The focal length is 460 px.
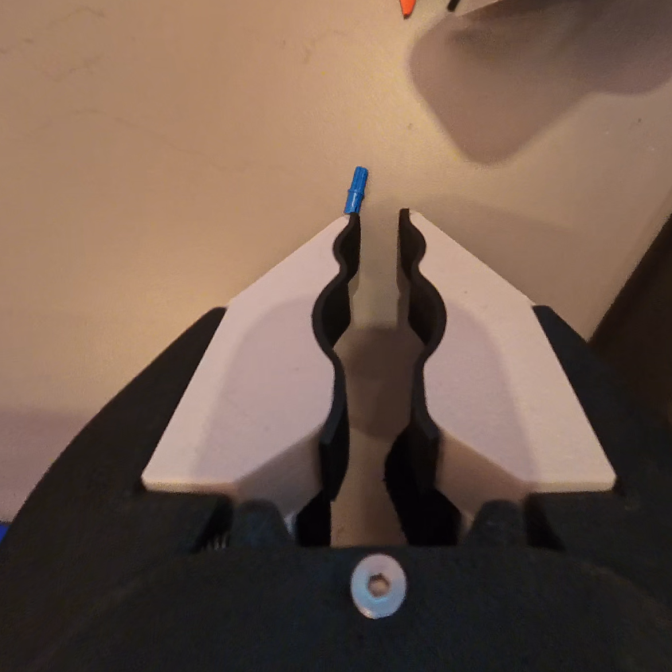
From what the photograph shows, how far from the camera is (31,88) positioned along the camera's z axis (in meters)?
0.154

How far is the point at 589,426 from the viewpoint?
7.0 cm

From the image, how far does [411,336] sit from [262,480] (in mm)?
97

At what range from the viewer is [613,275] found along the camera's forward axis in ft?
0.470

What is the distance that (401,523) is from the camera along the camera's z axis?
172mm

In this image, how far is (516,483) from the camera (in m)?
0.065

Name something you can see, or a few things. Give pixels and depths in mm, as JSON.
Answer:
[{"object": "small blue pin", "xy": [355, 191], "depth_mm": 144}]

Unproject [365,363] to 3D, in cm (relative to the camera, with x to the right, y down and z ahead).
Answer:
(1.1, 0.7, 16.1)

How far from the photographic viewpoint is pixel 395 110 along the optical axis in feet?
0.460

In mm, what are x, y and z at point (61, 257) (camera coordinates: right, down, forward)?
(-92, -29, 166)

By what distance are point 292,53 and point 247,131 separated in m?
0.029

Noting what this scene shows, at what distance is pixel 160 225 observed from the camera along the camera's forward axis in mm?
159

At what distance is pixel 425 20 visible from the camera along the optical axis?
13.2cm

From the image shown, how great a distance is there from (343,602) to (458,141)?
0.433ft
